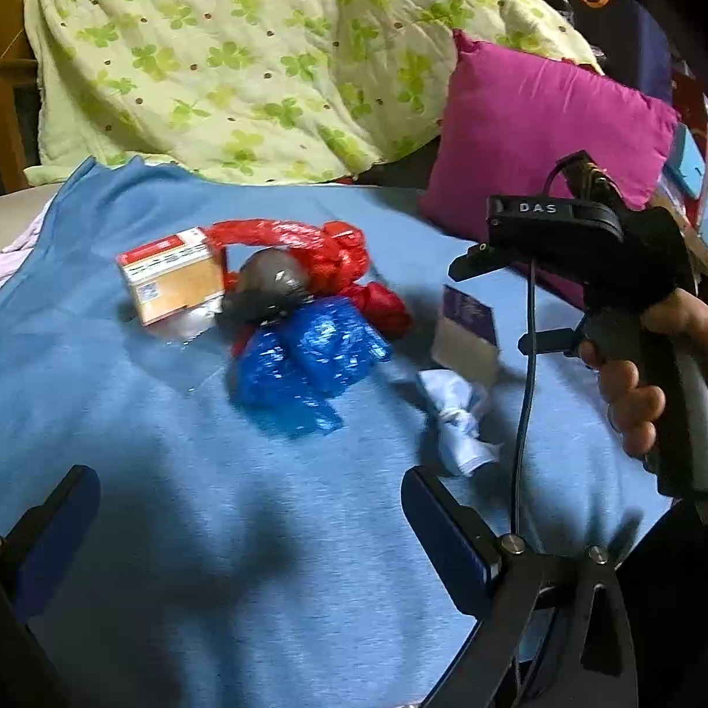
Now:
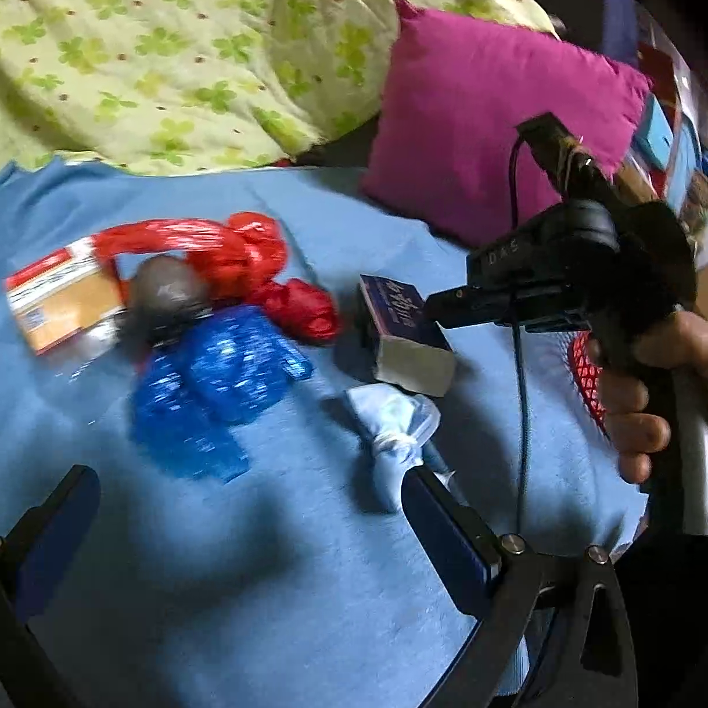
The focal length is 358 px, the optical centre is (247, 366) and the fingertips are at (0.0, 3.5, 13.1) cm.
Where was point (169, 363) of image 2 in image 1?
[275, 338]
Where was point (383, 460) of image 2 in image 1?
[447, 429]
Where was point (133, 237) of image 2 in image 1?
[246, 231]
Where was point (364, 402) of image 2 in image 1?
[432, 382]
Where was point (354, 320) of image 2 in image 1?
[419, 321]
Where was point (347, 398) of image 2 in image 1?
[418, 379]
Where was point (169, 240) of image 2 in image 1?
[280, 236]
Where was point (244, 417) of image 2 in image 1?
[333, 390]
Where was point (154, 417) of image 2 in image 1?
[259, 384]
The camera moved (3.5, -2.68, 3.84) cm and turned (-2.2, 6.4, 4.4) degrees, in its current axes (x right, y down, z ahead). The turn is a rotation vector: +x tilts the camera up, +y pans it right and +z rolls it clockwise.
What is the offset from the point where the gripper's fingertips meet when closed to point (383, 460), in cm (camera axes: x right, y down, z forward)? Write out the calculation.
Match in image 1: (447, 429)
Lens distortion: noticeable, but triangulation still works here
Corrected for the turn = (447, 429) rotated by (2.2, -6.4, -4.4) degrees = (400, 399)
Disparity in y = 399 - 460 = -61 px
Pixels from centre = 399 - 366 = 33 px
Depth = (focal length * move down - pixels from centre * move ahead) / disparity = (358 * (-2.68) - 33 * 3.84) / (-61) = (-959.44 - 126.72) / (-61) = -1086.16 / (-61) = 17.8 cm
Right of the camera ~ 7.3 cm
Down from the camera ~ 5.1 cm
From the fingertips = (right, down, depth) - fingertips = (7.3, 5.1, 17.8) - (0.0, 3.5, 13.1) = (7.3, 1.6, 4.7) cm
Between the fingers? no
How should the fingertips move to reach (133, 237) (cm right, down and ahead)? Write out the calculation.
Match in image 1: (246, 231)
Lens distortion: too large to triangulate
Depth by eye ~ 20.5 cm
Right of the camera ~ -7.1 cm
Down from the camera ~ -8.0 cm
From the fingertips = (right, down, depth) - fingertips = (-7.1, -8.0, 20.5) - (0.0, 3.5, 13.1) = (-7.1, -11.5, 7.4) cm
Between the fingers? no
